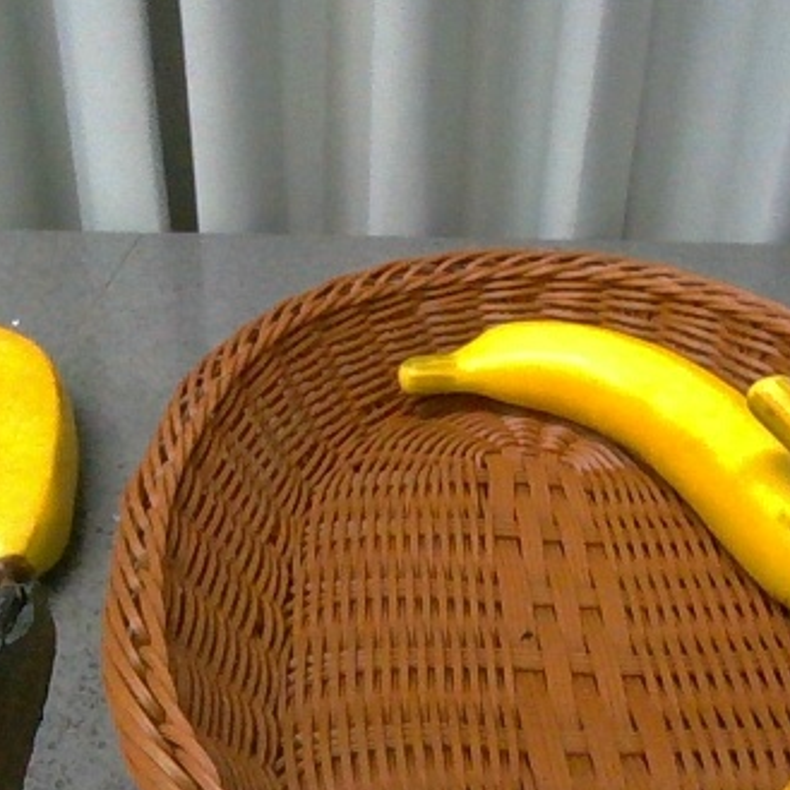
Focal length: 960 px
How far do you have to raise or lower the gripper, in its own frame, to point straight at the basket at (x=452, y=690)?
down by 0.148 m
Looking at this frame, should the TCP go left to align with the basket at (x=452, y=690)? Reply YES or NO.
NO
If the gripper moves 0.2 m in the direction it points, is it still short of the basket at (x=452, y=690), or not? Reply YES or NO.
NO
